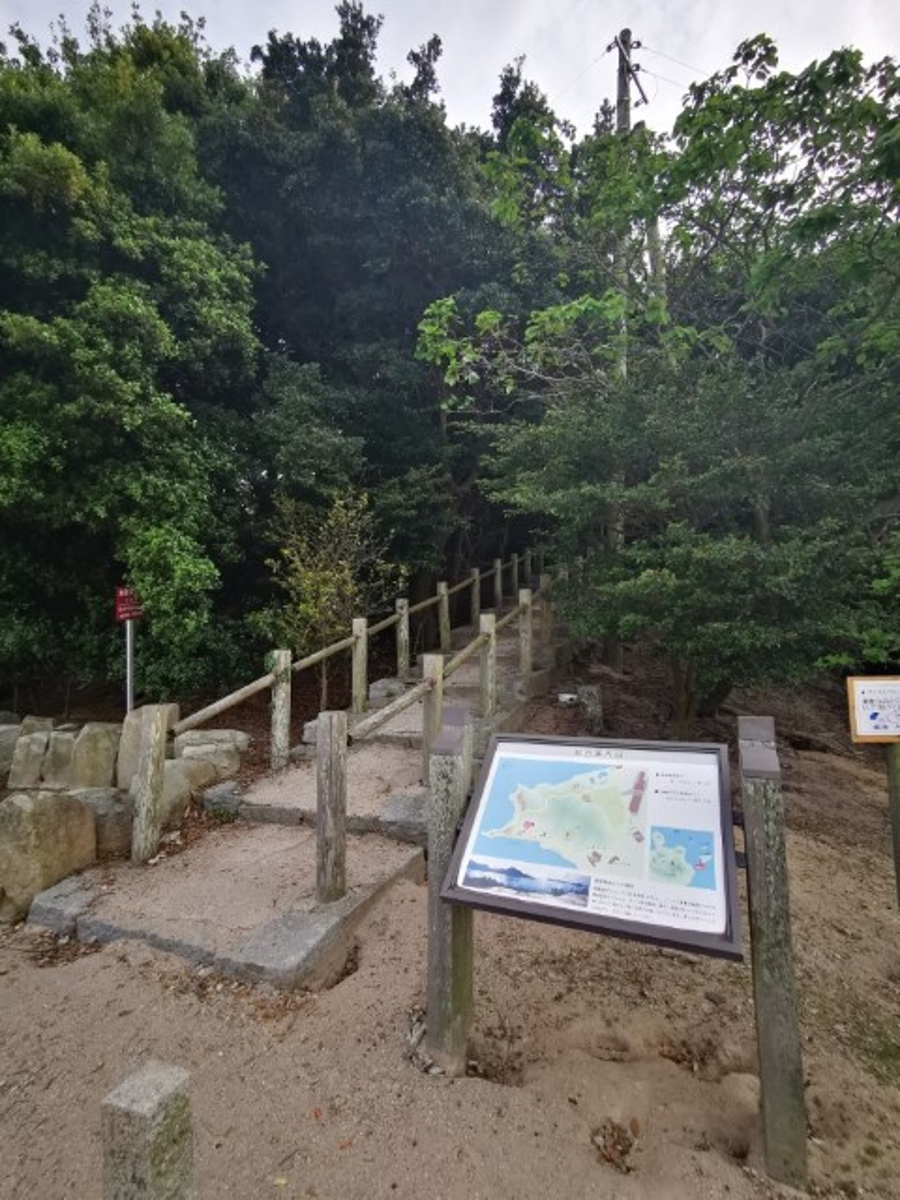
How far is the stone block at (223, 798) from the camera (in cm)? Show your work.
Edge pixels: (199, 800), (242, 800)
Actual span ≈ 32.6 cm
Apparent span = 242 − 199 = 43 px
Focal length ≈ 570 px
Depth = focal length × actual span / apparent span = 570 × 32.6 / 43 = 432.1 cm
